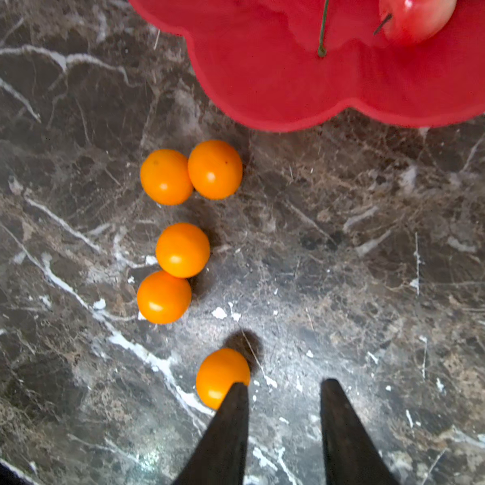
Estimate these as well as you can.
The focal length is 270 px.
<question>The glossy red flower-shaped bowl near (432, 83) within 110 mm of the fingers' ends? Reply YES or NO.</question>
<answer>NO.</answer>
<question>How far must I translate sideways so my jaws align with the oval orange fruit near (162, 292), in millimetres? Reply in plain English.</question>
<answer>The off-center distance of the oval orange fruit near (162, 292) from the gripper centerline is 77 mm to the left.</answer>
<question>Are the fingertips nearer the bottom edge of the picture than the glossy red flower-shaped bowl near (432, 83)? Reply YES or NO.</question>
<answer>YES.</answer>
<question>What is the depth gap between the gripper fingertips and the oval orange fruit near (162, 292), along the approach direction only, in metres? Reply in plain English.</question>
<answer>Only counting the approach direction, the oval orange fruit near (162, 292) is forward of the fingertip plane by 0.076 m.</answer>
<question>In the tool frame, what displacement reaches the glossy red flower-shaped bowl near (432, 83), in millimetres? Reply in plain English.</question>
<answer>Measured from the fingertips in the gripper's frame, the glossy red flower-shaped bowl near (432, 83) lies 67 mm to the right, 93 mm up and 81 mm forward.</answer>
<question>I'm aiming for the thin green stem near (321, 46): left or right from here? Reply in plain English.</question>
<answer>In this image, the thin green stem near (321, 46) sits on the gripper's right.</answer>
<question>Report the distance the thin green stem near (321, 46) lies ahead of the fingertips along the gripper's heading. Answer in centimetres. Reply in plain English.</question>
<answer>For the fingertips to be even with the thin green stem near (321, 46), the arm must advance 13.3 cm.</answer>
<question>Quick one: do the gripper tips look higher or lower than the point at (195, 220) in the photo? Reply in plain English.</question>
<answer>The gripper tips are lower in the photo.</answer>
